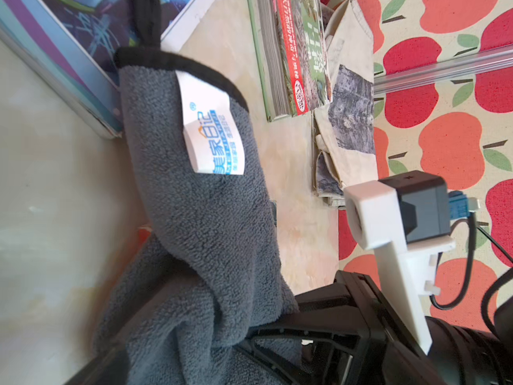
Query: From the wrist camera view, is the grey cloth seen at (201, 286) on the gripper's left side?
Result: yes
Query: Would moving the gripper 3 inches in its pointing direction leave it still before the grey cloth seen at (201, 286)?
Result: no
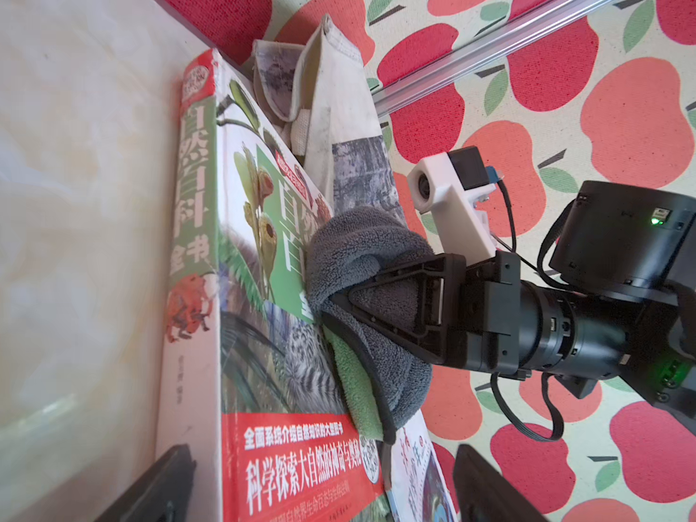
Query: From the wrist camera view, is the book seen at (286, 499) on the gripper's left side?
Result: yes
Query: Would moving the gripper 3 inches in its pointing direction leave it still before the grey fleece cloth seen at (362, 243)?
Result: yes
